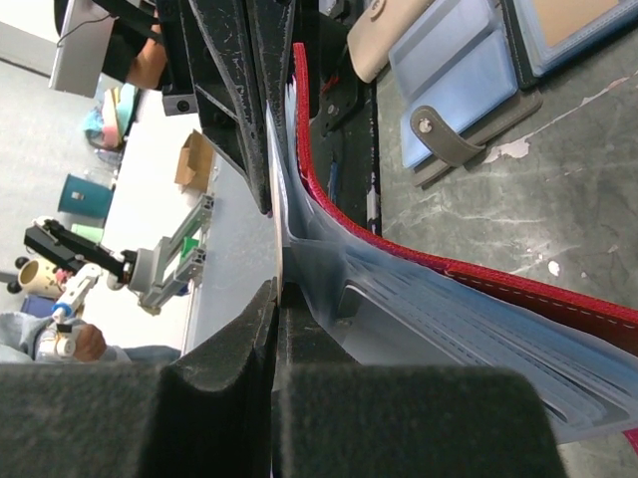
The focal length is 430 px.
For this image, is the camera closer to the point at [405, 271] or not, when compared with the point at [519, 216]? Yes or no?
Yes.
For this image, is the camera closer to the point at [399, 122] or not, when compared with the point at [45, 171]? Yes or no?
Yes.
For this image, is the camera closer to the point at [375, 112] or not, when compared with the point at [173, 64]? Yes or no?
No.
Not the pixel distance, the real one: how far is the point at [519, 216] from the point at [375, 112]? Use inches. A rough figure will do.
8
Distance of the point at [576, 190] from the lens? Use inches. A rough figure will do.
9
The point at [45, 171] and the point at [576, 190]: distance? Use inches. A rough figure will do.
122
